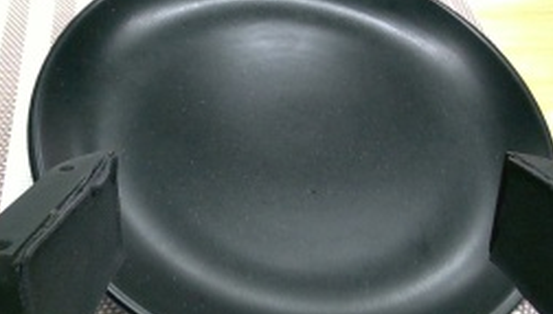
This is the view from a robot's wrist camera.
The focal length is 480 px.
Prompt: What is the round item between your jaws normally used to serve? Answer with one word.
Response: Food

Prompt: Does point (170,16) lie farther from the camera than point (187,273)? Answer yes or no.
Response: yes

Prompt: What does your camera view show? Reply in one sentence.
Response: A shiny dark plate fills most of the view, with a black gripper jaw on either side of it.

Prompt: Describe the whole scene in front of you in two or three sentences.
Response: I see an empty, glossy, dark round plate resting on a pale woven surface with brownish bands. My two black gripper jaws come in from the left and right edges. A bit of a yellowish surface shows in the upper right corner.

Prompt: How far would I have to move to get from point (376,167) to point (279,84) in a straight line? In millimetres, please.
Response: ~61 millimetres

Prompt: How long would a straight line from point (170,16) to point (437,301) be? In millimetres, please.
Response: ~172 millimetres

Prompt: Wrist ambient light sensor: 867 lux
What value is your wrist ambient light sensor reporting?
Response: 867 lux

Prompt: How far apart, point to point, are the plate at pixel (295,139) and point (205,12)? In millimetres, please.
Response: ~81 millimetres

